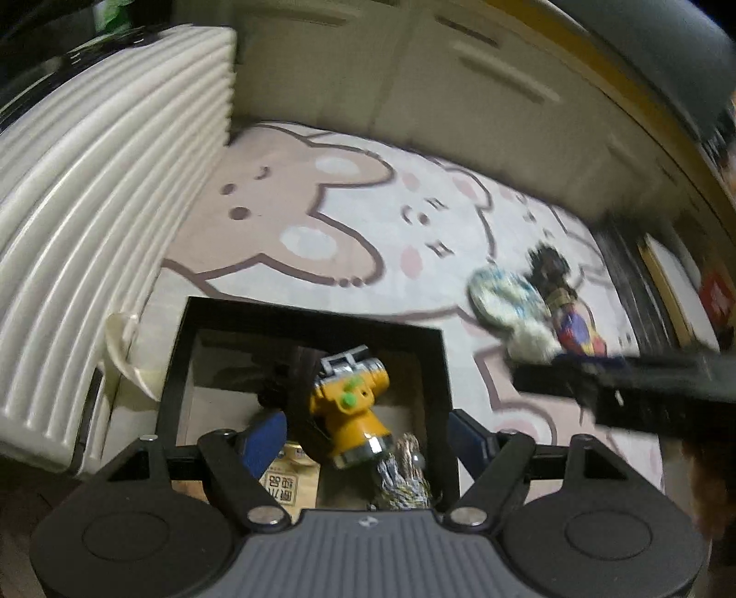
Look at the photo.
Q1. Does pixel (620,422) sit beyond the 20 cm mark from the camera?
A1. no

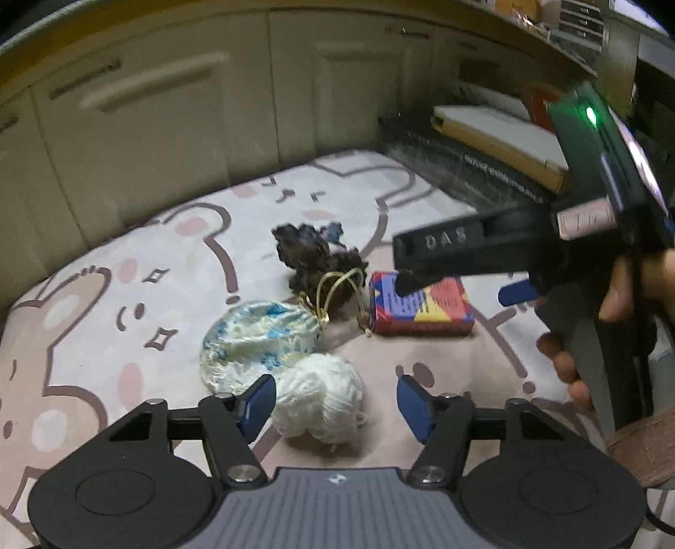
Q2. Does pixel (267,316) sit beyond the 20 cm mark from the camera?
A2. yes

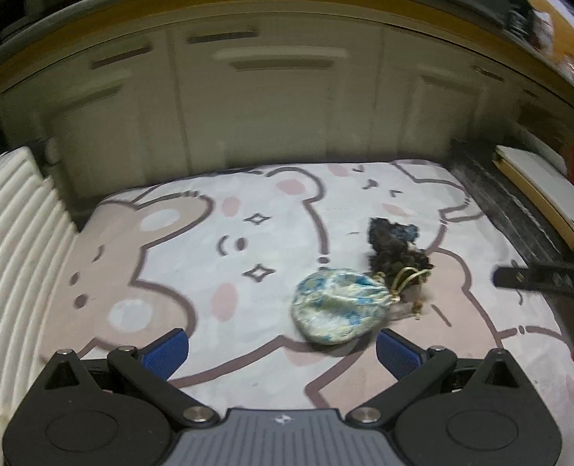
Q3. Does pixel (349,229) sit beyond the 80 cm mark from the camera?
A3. no

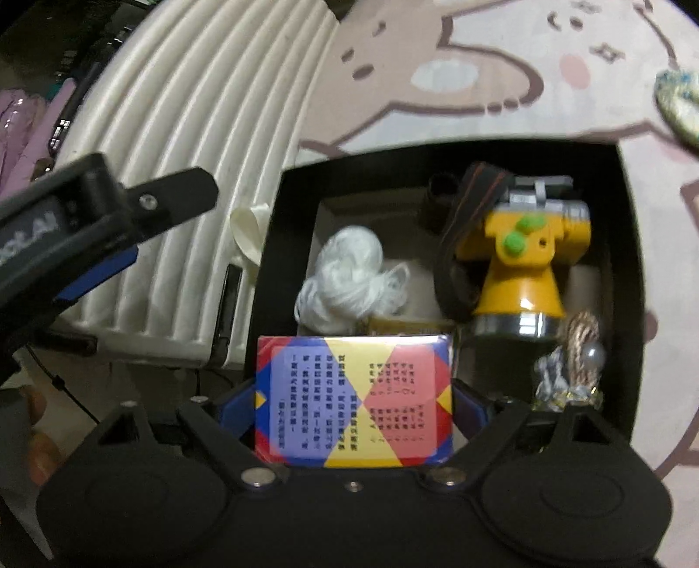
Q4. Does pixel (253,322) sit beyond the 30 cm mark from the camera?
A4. no

